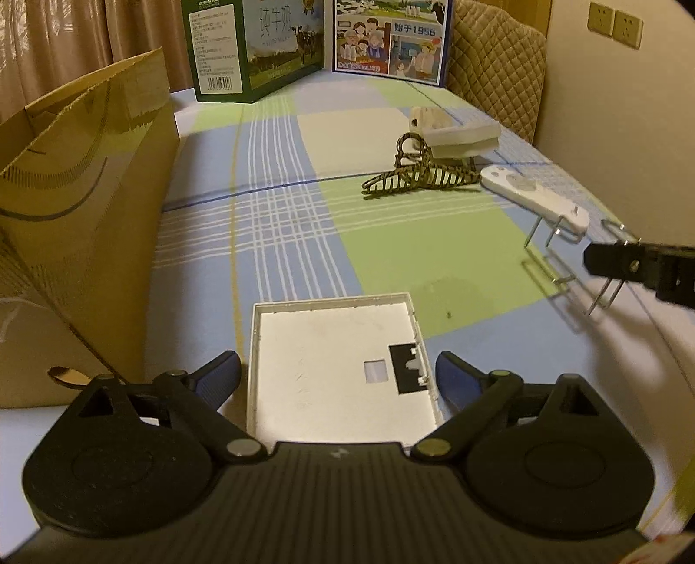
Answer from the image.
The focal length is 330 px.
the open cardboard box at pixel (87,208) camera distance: 119mm
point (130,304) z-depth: 159mm
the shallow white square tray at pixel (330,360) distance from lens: 153mm
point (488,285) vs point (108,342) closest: point (108,342)
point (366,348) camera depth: 157mm
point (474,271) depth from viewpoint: 207mm
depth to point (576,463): 44mm
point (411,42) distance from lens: 472mm
